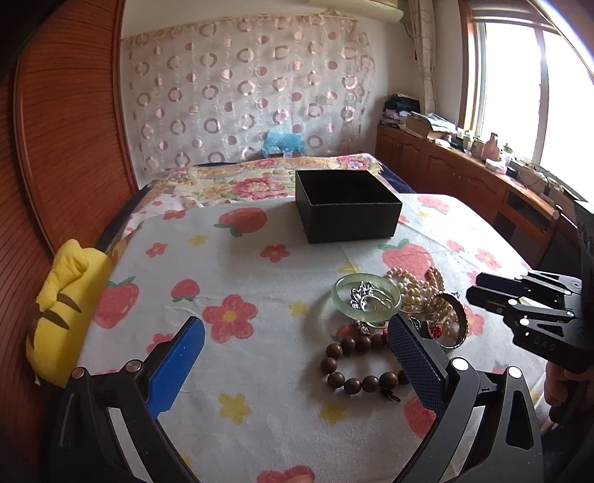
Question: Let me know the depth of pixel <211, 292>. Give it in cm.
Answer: Approximately 23.2cm

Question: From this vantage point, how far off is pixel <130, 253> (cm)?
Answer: Approximately 28.1cm

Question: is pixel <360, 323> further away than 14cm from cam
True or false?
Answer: True

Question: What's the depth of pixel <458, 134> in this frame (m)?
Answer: Approximately 1.340m

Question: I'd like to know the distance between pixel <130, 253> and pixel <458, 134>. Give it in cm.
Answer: Approximately 213.6cm

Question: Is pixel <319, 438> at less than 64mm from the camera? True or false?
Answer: False

